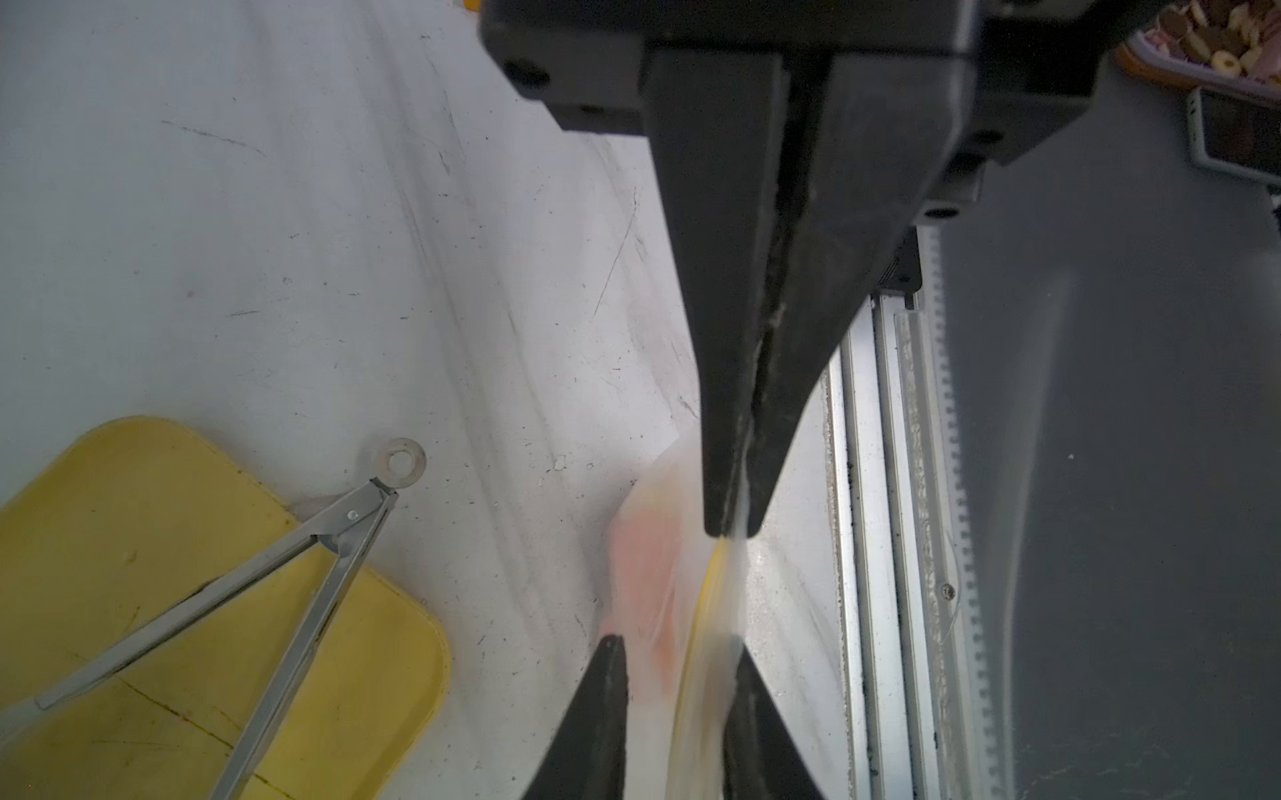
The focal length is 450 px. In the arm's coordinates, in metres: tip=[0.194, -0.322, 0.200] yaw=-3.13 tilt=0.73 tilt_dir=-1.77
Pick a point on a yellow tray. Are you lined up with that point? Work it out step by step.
Yellow tray: pixel (140, 515)
Where the gripper would land if lowered straight down: (660, 655)
Gap right in the image ≈ -0.235 m
Gap up in the image ≈ 0.029 m
Image right, in the arm's axes = (cos(yaw), sin(yaw)) = (cos(-3.13), sin(-3.13)) = (-1.000, -0.012)
Image up, in the arm's axes = (-sin(yaw), cos(yaw)) = (0.012, -1.000)
Move = gap right × image right + gap up × image up = -0.235 × (-1.000, -0.012) + 0.029 × (0.012, -1.000) = (0.235, -0.026) m
Target = tip + move = (0.194, -0.322) + (0.235, -0.026) = (0.429, -0.348) m
Length of the move = √(0.235² + (-0.026)²) = 0.236 m
Lined up (within 0.02 m)? 0.236 ≥ 0.02, so no
